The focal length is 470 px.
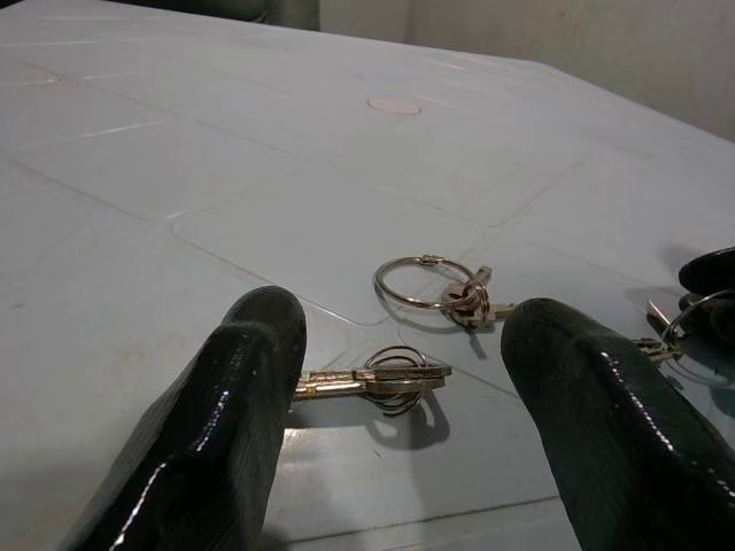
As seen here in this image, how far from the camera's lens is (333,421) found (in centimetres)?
13.3

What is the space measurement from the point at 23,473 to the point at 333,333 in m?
0.09

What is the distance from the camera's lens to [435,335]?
16.8 centimetres

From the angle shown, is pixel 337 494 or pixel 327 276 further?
pixel 327 276

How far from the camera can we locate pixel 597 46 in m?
0.87

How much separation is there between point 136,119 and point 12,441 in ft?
0.80

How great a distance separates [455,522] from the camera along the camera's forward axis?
114mm

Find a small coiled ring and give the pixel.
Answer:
[397, 400]

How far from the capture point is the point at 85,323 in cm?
14.8

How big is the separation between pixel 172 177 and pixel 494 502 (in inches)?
8.26

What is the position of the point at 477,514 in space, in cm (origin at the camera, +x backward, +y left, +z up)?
(-11.7, -2.6, -6.0)

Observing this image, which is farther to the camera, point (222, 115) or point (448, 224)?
point (222, 115)

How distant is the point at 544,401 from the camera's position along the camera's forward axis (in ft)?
0.28

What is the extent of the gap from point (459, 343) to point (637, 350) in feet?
0.31

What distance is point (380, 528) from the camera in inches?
4.33

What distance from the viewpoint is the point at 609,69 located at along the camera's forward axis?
2.839ft

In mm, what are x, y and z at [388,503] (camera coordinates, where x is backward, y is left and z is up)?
(-115, -4, -56)

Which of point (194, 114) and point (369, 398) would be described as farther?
point (194, 114)
